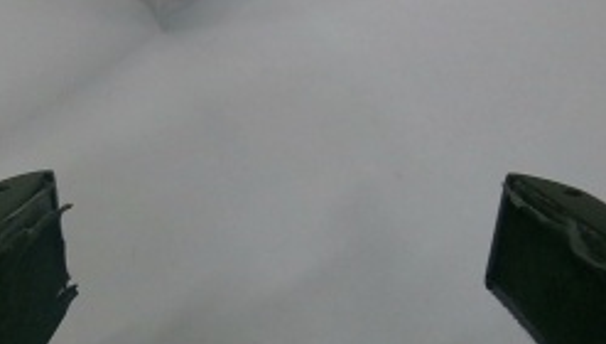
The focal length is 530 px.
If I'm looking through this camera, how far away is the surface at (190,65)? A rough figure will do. 18 cm
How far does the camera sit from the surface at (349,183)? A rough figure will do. 16 cm
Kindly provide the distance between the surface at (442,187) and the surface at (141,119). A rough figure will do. 10 cm
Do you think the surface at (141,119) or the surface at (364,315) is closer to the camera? the surface at (364,315)
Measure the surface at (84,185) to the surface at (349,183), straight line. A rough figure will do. 8 cm
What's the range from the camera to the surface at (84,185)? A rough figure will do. 15 cm
